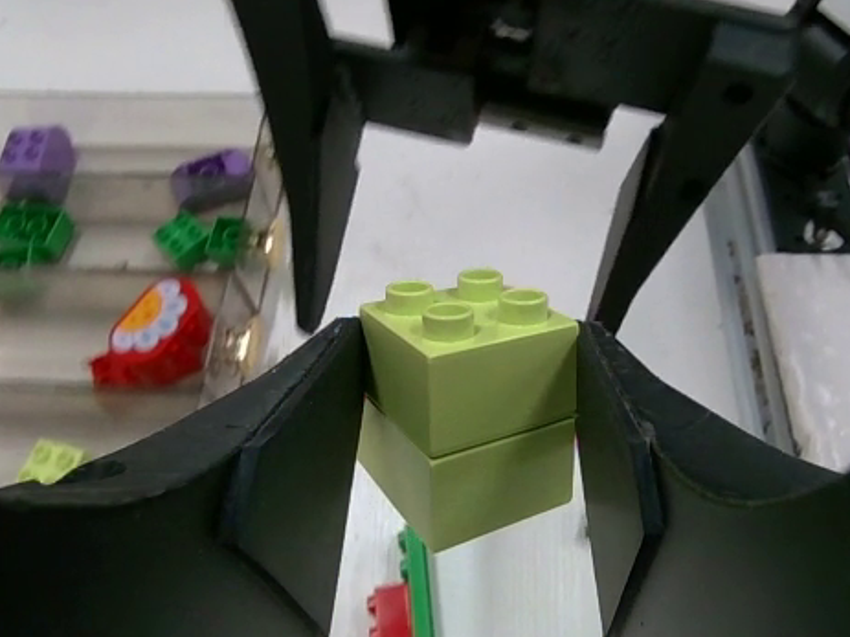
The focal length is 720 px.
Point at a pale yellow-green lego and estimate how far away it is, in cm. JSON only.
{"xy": [470, 358], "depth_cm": 12.2}
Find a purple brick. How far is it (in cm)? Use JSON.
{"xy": [37, 164], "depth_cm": 53.5}
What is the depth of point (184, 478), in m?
0.071
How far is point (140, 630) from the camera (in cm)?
6.1
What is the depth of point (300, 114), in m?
0.194
